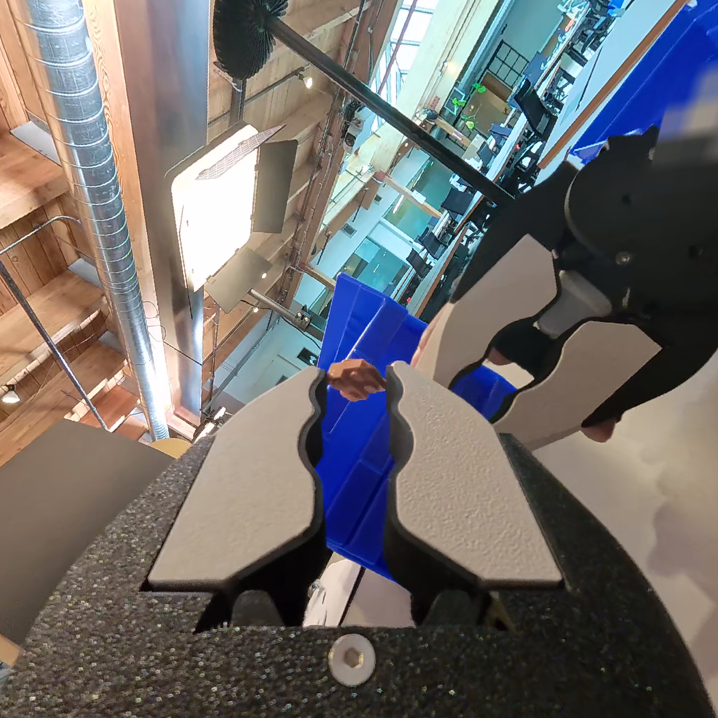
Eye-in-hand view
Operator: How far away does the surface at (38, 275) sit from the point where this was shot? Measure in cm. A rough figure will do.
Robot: 327 cm.
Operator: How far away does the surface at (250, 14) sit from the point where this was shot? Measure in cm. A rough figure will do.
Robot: 139 cm.
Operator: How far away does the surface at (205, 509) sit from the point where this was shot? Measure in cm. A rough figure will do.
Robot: 7 cm.
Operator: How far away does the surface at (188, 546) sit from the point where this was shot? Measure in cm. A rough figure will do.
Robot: 6 cm.
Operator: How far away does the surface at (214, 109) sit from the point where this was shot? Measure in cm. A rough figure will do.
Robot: 391 cm.
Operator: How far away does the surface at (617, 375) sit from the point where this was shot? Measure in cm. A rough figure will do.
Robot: 15 cm.
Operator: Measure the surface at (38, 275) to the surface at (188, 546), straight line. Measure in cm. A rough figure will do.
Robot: 421 cm.
